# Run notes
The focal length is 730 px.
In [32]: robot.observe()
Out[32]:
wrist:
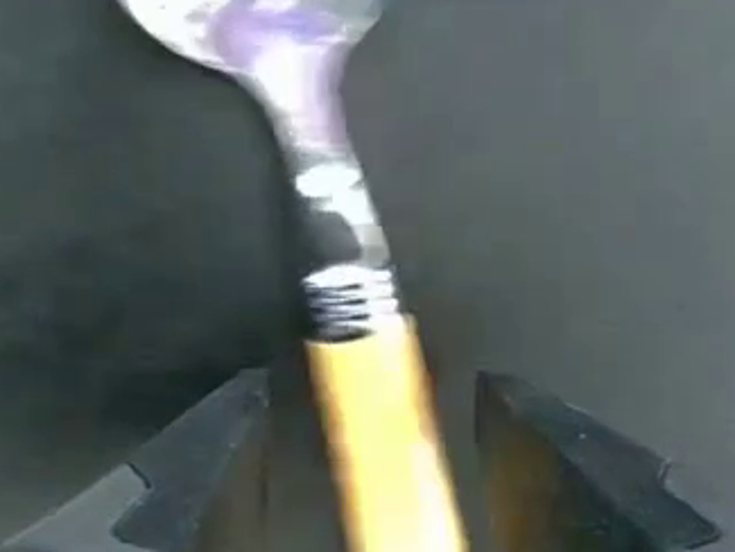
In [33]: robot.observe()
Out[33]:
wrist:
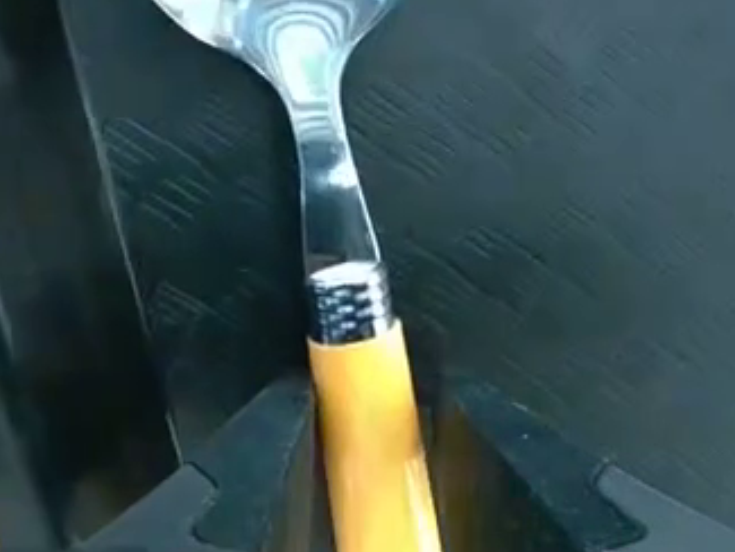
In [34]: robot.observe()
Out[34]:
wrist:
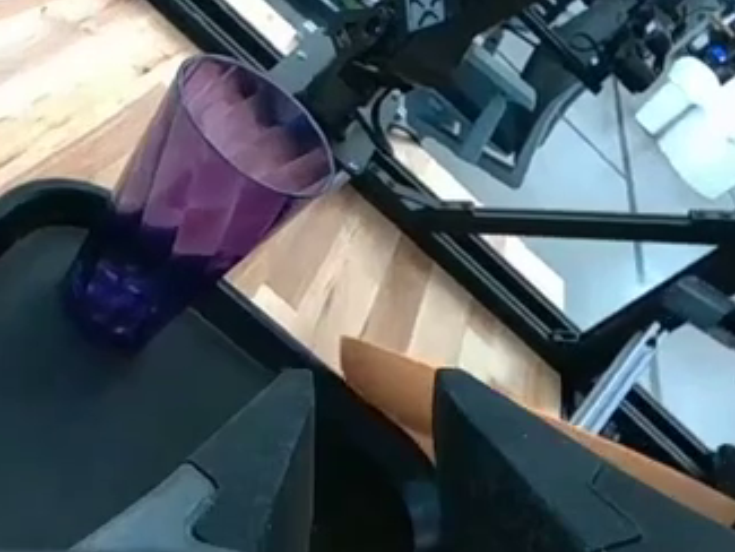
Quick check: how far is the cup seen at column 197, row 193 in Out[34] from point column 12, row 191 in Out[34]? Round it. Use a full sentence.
Point column 12, row 191 in Out[34] lies at a distance from the cup seen at column 197, row 193 in Out[34] of about 15cm.

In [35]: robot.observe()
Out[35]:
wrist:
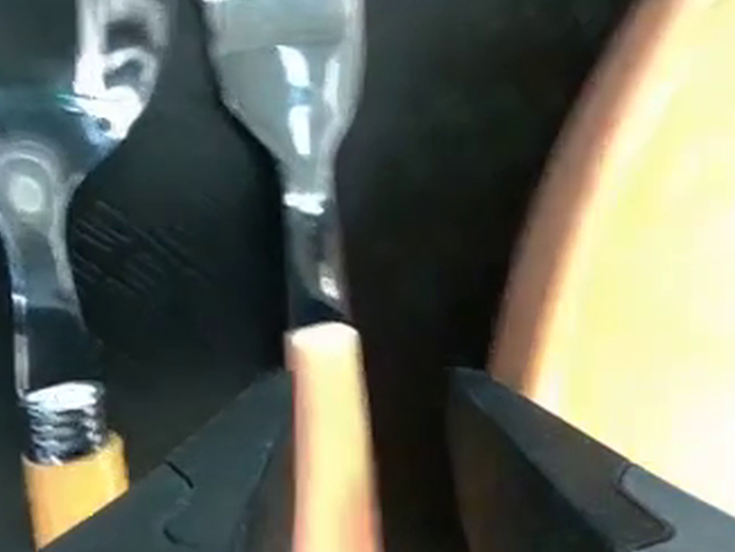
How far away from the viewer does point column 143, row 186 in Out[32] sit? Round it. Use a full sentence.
The camera sees point column 143, row 186 in Out[32] at a depth of 10cm.

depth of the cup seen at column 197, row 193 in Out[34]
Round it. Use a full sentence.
The cup seen at column 197, row 193 in Out[34] sits 33cm from the camera.

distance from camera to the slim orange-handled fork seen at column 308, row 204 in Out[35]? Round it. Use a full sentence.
The slim orange-handled fork seen at column 308, row 204 in Out[35] appears at a camera distance of 11cm.

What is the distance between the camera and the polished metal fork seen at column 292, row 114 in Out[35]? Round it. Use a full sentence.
The polished metal fork seen at column 292, row 114 in Out[35] sits 11cm from the camera.

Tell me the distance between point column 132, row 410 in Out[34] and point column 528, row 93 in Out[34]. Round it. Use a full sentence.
distance from point column 132, row 410 in Out[34] to point column 528, row 93 in Out[34] is roughly 174cm

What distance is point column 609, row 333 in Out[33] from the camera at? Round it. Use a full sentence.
Relative to the camera, point column 609, row 333 in Out[33] sits at a depth of 12cm.

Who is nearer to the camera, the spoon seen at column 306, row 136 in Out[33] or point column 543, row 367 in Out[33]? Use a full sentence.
Of the spoon seen at column 306, row 136 in Out[33] and point column 543, row 367 in Out[33], the lower depth value goes to the spoon seen at column 306, row 136 in Out[33].

